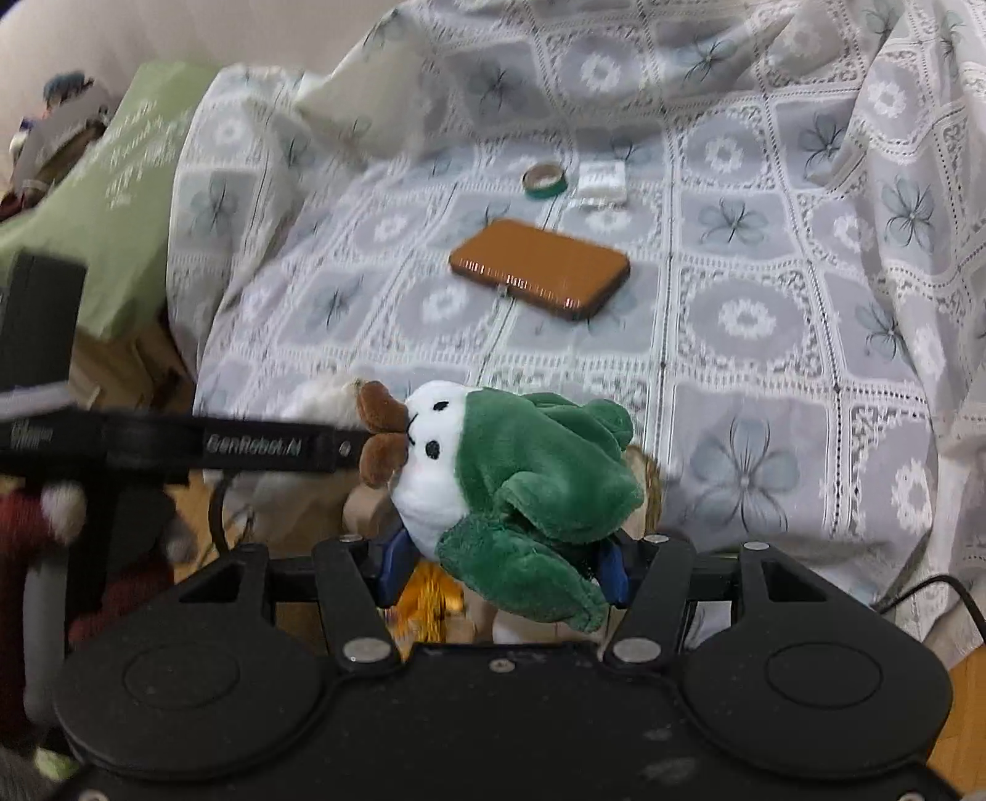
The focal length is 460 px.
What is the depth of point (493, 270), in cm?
36.0
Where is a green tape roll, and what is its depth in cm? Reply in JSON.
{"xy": [542, 182], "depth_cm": 44.9}
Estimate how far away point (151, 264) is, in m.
0.380
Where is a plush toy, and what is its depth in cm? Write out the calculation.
Location: (505, 485)
Edge pixels: (481, 596), (508, 392)
Apparent size = √((508 − 481)² + (596 − 392)²) = 206 px
Physical size ≈ 4.8 cm
Distance from the camera = focal length × physical size ÷ apparent size = 460 × 4.8 ÷ 206 = 10.7 cm
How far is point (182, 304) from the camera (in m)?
0.425
